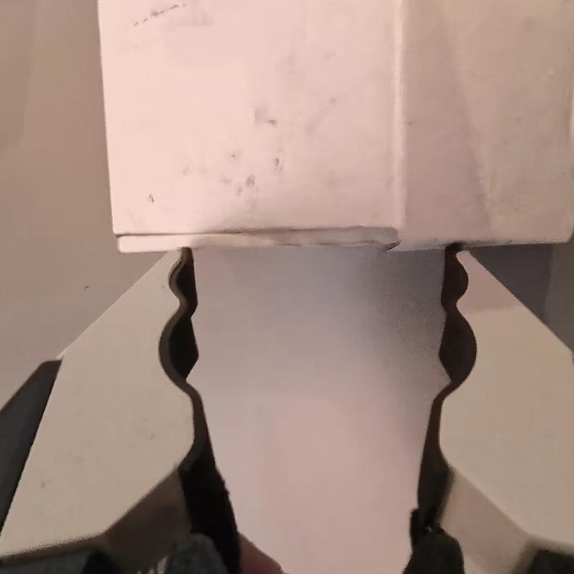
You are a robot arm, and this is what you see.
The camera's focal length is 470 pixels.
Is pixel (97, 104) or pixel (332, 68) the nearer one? pixel (332, 68)
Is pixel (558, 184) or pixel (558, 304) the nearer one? pixel (558, 184)
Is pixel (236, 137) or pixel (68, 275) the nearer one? pixel (236, 137)
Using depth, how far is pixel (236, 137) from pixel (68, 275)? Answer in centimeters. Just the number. 16.1
